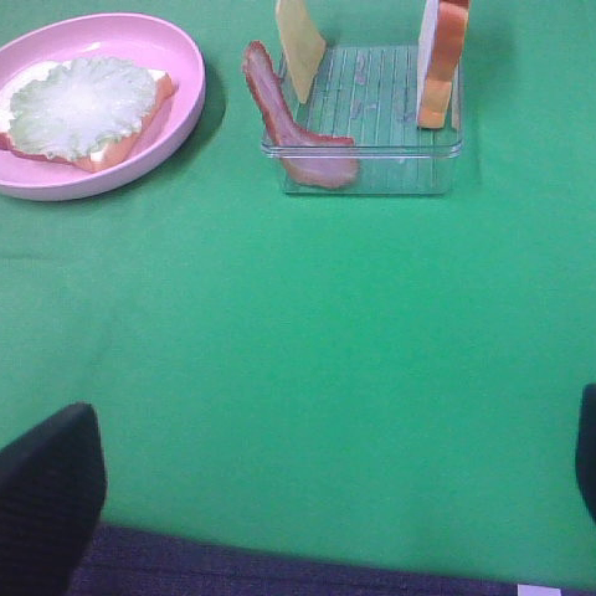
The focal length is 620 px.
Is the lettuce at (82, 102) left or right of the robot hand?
Left, as far as I can tell.
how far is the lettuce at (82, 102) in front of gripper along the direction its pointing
About 40.3 centimetres, forward only.
